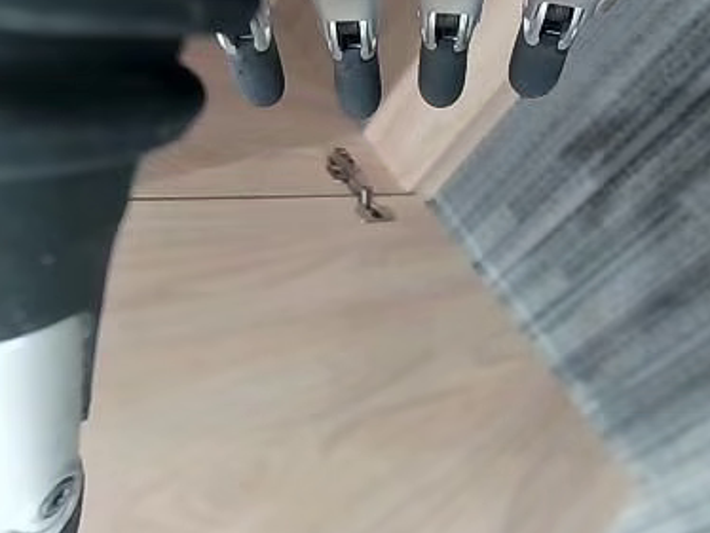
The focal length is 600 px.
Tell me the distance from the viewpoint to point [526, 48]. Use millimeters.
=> 159 millimeters.
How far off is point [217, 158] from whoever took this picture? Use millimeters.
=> 529 millimeters.
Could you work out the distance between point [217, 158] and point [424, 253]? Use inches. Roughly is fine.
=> 11 inches.
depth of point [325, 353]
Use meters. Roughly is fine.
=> 0.54 meters.
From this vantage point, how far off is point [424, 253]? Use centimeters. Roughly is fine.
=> 71 centimeters.
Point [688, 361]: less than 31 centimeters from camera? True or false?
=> False.
